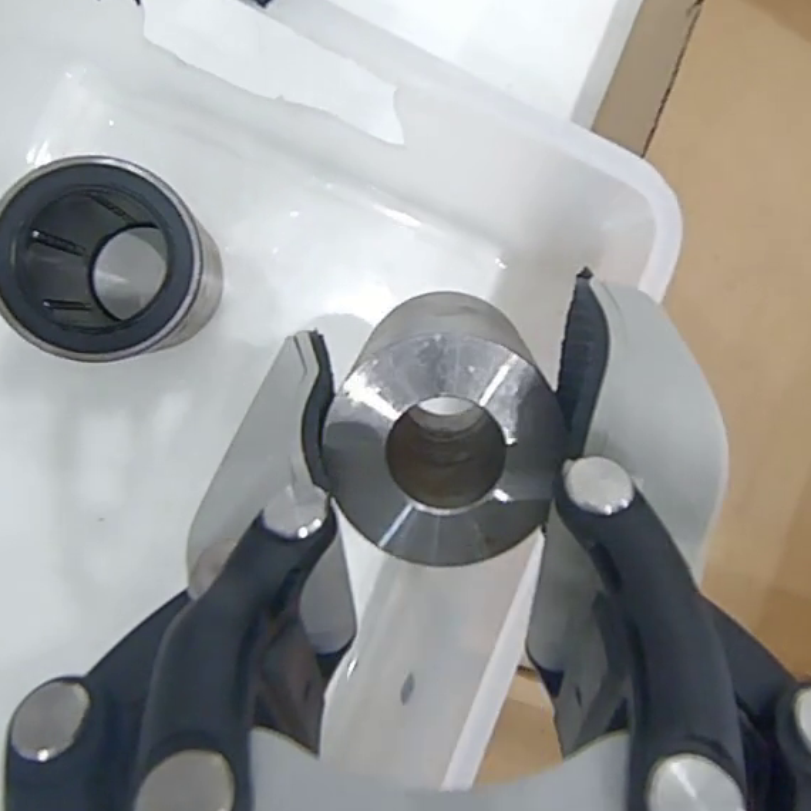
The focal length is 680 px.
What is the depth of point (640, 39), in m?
0.26
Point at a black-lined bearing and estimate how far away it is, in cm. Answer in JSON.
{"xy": [100, 262], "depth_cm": 23.0}
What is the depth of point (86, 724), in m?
0.07
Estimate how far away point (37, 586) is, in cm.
22.9
